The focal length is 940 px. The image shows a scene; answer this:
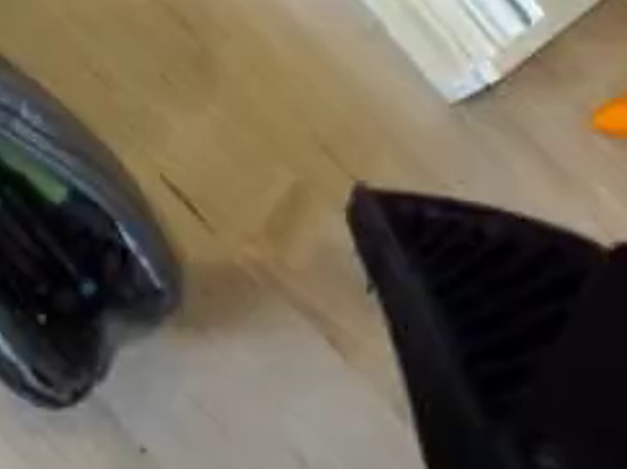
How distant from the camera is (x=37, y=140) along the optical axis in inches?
13.70

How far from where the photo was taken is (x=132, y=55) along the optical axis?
0.444 m

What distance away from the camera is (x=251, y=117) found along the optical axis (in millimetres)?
454

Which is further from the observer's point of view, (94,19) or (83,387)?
(94,19)

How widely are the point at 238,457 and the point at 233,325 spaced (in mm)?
59

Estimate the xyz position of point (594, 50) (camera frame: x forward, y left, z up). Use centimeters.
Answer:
(48.8, -13.4, 9.1)

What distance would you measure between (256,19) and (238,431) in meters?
0.196

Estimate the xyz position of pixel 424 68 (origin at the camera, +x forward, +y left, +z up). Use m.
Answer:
(0.467, -0.052, 0.081)

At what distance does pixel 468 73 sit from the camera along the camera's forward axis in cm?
43.6

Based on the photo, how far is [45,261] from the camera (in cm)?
39.8

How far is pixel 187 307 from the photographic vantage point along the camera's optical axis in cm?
44.4

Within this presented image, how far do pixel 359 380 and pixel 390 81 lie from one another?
14.3 centimetres

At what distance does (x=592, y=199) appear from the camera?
0.482 metres

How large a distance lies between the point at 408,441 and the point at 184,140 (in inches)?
6.80

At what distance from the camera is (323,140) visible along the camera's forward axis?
1.509 feet

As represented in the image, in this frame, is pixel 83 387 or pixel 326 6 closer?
pixel 83 387

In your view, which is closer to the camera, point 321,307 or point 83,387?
point 83,387

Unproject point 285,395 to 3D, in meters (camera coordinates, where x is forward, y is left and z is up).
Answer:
(0.451, 0.015, -0.074)

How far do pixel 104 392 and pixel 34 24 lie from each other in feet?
0.587

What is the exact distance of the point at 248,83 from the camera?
0.454 metres

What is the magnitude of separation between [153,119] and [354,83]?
9.9 centimetres
